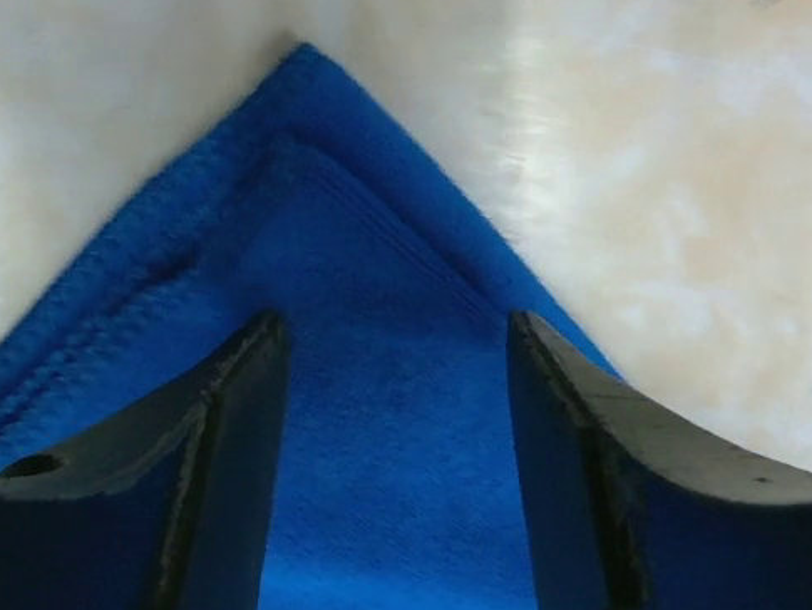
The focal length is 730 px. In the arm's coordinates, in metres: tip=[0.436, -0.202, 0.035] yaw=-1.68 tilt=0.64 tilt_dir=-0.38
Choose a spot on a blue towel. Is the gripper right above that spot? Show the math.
Blue towel: pixel (303, 218)
Where the gripper would land: (391, 318)
Offset right in the image: about -0.018 m
Offset up in the image: about 0.022 m
Image right, in the arm's axes = (cos(yaw), sin(yaw)) = (cos(-1.68), sin(-1.68)) = (-0.109, -0.994)
Image up, in the arm's axes = (-sin(yaw), cos(yaw)) = (0.994, -0.109)
Move = offset right * image right + offset up * image up = -0.018 * (-0.109, -0.994) + 0.022 * (0.994, -0.109) = (0.024, 0.015) m
New position = tip + move = (0.436, -0.202) + (0.024, 0.015) = (0.460, -0.187) m
Length of the move = sqrt(0.024^2 + 0.015^2) = 0.028 m
Lined up (within 0.02 m)? 0.028 >= 0.02, so no
